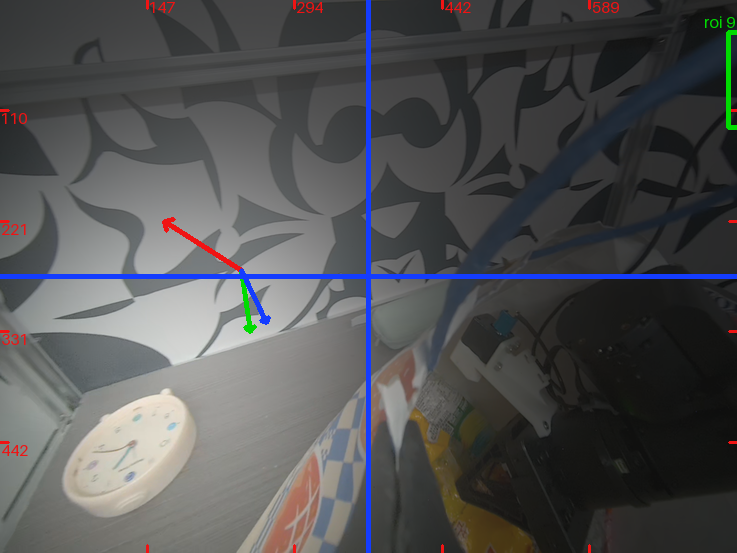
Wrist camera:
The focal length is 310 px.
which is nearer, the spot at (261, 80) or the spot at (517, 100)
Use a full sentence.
In this photo, of the spot at (261, 80) and the spot at (517, 100), the one closer to the camera is the spot at (261, 80).
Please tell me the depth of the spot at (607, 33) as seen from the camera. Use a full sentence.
The image puts the spot at (607, 33) at a depth of 511 millimetres.
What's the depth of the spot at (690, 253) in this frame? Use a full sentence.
Judging by eye, the spot at (690, 253) is 615 millimetres from the camera.
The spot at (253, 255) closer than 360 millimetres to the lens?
No.
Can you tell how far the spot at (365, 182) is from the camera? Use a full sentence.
The camera is separated from the spot at (365, 182) by 549 millimetres.
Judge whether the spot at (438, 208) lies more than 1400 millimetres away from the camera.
No.
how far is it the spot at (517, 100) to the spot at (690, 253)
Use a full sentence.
A straight line from the spot at (517, 100) to the spot at (690, 253) would be 504 millimetres long.
